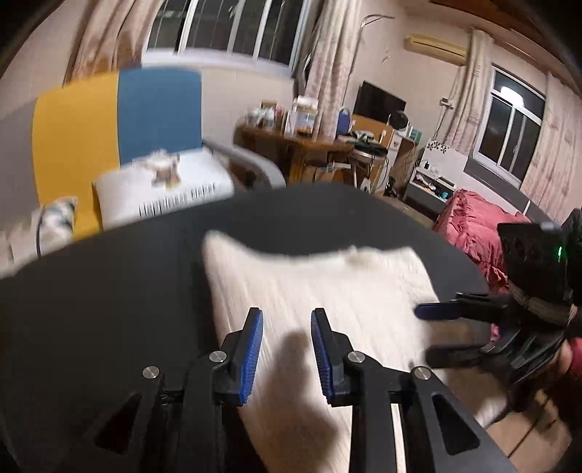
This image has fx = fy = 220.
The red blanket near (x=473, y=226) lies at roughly 29.6 inches from the camera.
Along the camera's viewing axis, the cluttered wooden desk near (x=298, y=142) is 40.3 inches out.
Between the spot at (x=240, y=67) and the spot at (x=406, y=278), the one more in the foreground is the spot at (x=406, y=278).
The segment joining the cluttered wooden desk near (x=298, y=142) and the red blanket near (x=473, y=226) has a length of 36.9 inches.
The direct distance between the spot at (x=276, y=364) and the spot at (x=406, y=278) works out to 6.6 inches.
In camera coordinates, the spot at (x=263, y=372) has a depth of 5.0 inches.
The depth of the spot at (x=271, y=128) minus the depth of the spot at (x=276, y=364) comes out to 41.8 inches.
